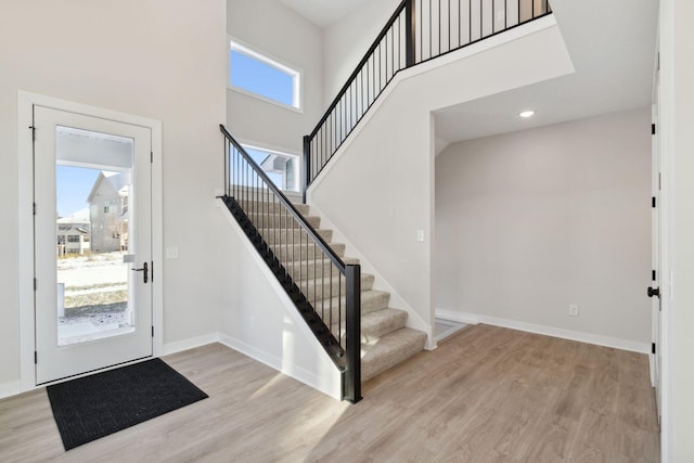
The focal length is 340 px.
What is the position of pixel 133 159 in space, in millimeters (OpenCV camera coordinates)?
(-2156, -724, 3420)

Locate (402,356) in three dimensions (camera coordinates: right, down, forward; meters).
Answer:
(0.56, 1.26, 3.41)

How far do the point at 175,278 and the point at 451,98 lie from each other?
356 centimetres

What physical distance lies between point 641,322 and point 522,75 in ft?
9.73

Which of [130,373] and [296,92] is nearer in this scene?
[130,373]

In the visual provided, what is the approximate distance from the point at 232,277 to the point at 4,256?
185 centimetres

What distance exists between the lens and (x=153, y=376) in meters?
3.09

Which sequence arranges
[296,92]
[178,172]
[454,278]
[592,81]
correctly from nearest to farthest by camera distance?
[592,81] → [178,172] → [454,278] → [296,92]

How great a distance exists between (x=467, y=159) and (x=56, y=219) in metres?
4.85

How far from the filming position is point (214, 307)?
4.04 metres

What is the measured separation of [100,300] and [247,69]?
14.2 feet

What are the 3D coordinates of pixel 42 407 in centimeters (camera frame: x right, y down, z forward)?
(-231, 133, 257)

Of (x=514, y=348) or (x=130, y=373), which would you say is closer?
(x=130, y=373)

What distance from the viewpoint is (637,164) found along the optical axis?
368 centimetres

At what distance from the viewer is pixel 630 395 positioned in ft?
9.02

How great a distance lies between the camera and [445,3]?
511cm

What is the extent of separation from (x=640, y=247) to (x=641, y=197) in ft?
1.77

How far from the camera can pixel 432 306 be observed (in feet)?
12.5

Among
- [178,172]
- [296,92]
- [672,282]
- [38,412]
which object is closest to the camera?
[672,282]

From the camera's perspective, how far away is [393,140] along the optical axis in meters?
4.10

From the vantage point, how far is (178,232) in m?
3.75

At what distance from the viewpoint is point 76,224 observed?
121 inches

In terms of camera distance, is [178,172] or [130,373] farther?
[178,172]
